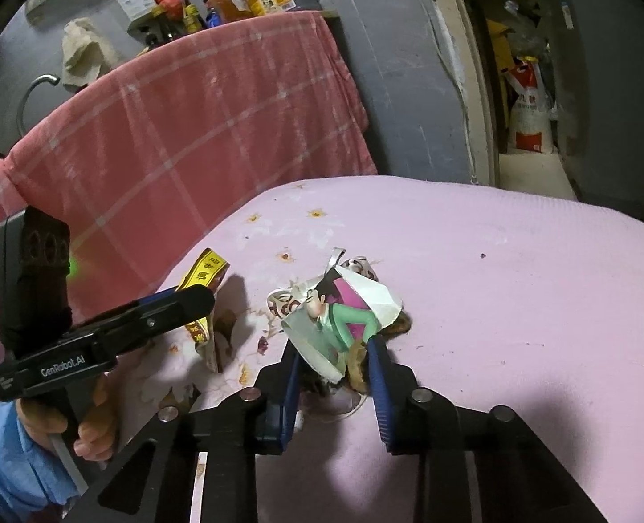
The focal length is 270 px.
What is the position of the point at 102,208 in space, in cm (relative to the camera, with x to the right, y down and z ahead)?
(-23.1, -5.8, 21.5)

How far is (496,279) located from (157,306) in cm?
18.0

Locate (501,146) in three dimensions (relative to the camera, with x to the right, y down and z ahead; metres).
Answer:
(0.912, -0.605, 1.091)

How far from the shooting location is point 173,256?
30.1 centimetres

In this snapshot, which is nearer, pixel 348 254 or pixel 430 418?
pixel 430 418

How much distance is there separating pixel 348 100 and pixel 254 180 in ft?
0.86

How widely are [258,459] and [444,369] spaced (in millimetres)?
95

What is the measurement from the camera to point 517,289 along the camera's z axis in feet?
0.38

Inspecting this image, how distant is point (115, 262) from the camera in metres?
0.24

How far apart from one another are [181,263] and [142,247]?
53 mm

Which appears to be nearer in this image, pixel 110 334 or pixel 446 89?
pixel 110 334

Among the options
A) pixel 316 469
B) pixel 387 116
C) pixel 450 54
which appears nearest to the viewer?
pixel 316 469

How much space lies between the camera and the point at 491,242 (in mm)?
144

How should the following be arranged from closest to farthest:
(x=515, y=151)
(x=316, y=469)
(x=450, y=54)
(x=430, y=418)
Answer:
(x=430, y=418) → (x=316, y=469) → (x=450, y=54) → (x=515, y=151)

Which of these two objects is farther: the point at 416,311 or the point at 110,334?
the point at 416,311

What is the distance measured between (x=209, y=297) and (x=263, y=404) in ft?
0.29

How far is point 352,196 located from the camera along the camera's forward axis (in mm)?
236

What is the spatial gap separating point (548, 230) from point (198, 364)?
0.24 metres

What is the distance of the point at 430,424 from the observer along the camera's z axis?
6.0 cm

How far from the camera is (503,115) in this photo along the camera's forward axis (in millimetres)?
991

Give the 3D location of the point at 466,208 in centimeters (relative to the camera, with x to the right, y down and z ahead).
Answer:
(10.4, -3.9, 17.5)

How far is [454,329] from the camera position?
0.12 meters

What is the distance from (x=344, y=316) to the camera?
115 millimetres
